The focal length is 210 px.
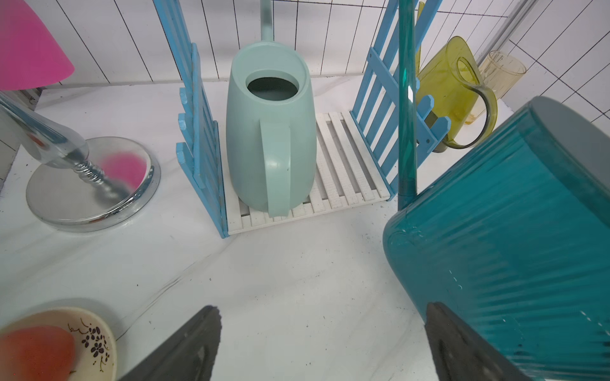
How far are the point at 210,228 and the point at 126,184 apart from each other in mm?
132

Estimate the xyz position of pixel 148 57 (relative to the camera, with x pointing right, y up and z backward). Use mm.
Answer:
(-321, 243, -417)

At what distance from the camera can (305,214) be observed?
333 mm

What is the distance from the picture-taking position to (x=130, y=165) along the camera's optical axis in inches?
12.65

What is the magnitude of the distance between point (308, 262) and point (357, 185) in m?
0.158

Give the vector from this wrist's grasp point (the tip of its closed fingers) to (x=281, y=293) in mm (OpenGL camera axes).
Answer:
(-42, -79, -191)

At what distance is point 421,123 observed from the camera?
28.4 centimetres

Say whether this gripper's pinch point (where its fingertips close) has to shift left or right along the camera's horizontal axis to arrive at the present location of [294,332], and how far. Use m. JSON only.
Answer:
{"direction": "left", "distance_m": 0.023}

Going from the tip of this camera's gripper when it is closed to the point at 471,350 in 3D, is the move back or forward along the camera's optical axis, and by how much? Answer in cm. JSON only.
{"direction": "back", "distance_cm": 3.2}

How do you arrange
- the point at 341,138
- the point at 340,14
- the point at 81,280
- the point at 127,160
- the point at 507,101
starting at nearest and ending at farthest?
the point at 81,280, the point at 127,160, the point at 341,138, the point at 340,14, the point at 507,101

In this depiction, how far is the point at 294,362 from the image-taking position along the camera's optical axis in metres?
0.252

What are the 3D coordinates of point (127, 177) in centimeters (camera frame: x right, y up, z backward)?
(-27.1, 1.7, -31.2)

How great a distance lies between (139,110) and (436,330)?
51.6 centimetres

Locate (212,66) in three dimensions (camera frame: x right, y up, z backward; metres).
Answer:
(-0.212, 0.246, -0.452)

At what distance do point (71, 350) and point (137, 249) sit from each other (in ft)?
0.341

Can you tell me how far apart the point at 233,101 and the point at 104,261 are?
0.257 m

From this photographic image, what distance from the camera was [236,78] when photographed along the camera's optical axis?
0.664 ft

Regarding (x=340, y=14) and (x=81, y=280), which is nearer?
(x=81, y=280)

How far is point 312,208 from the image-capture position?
1.114 ft

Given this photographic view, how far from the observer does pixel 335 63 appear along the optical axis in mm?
565

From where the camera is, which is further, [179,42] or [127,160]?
[127,160]

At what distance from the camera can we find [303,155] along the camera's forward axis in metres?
0.256

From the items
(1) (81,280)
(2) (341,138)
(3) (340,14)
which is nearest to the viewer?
(1) (81,280)

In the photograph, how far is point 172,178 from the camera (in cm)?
34.1

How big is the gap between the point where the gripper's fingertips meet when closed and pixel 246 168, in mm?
184

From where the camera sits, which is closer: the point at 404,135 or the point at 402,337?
the point at 404,135
